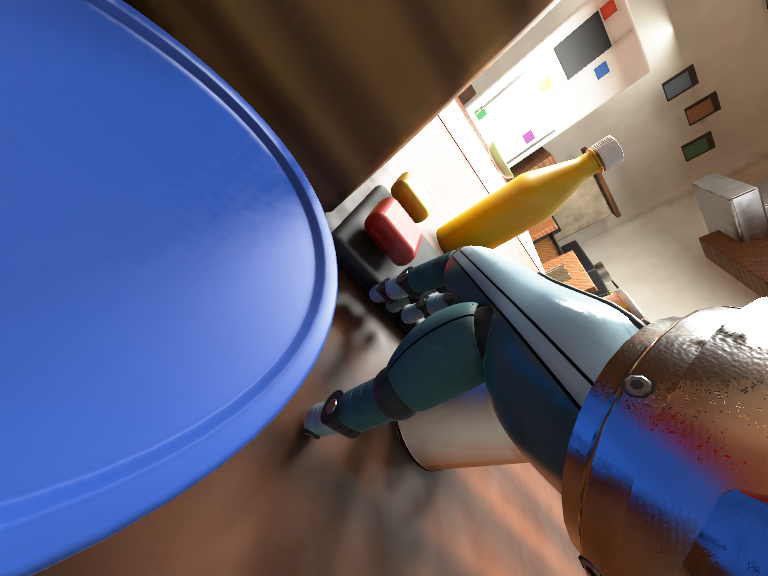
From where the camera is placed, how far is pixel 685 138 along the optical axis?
3.38 metres

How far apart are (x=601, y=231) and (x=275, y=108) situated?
538.3cm

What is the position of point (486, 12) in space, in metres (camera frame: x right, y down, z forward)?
(0.045, -0.120, 0.118)

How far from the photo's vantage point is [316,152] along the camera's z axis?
6.74 inches

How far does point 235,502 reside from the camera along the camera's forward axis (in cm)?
9.3

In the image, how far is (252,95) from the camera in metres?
0.16

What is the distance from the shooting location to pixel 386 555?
0.406 feet

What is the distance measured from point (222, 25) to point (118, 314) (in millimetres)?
185

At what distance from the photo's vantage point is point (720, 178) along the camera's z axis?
2491 mm

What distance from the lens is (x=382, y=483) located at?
0.455 ft

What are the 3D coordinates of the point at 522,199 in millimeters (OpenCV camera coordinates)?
(152, -97, 297)

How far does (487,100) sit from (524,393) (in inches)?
133.71

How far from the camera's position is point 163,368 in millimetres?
40

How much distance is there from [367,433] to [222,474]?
71 mm

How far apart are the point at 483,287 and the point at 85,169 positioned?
9.3cm

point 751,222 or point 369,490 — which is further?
point 751,222

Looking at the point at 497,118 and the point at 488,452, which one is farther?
the point at 497,118

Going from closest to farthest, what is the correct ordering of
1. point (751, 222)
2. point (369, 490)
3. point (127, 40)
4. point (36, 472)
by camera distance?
point (36, 472) < point (127, 40) < point (369, 490) < point (751, 222)

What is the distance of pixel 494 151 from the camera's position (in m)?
1.94

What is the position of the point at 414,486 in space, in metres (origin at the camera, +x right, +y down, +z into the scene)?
(0.017, 0.112, 0.153)

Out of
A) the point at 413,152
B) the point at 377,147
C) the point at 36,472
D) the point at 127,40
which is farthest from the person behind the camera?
the point at 413,152

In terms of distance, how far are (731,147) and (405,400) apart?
221.60 inches

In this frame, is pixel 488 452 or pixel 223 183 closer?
pixel 223 183
